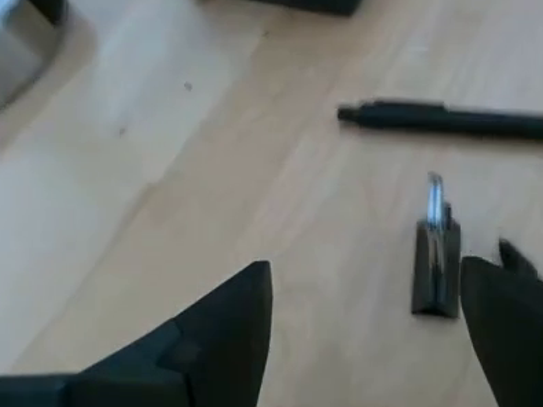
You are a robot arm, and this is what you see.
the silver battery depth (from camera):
no silver battery in view
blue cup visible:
no
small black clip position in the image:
(435, 259)
